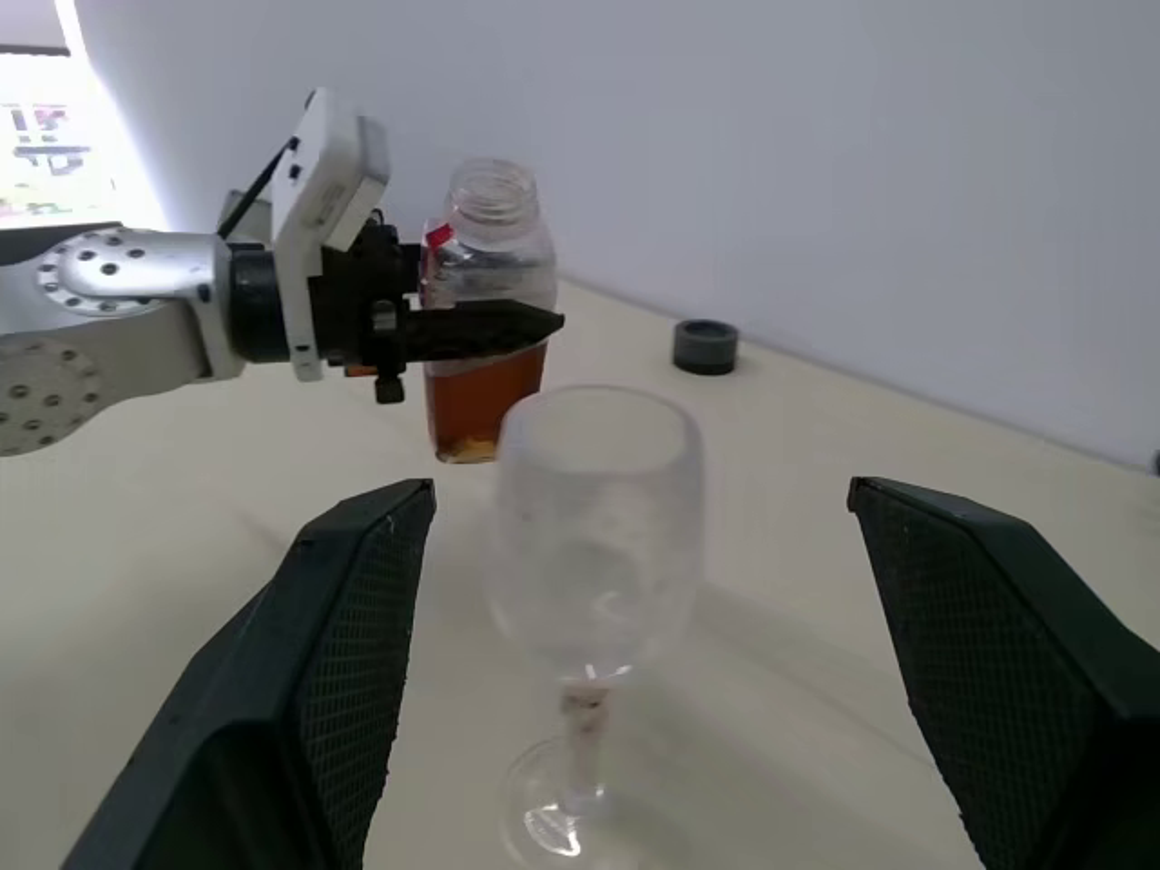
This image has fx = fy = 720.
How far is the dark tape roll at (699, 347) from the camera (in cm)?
68.7
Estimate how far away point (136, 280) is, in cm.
28.9
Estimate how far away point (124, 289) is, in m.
0.285
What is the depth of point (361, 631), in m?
0.073
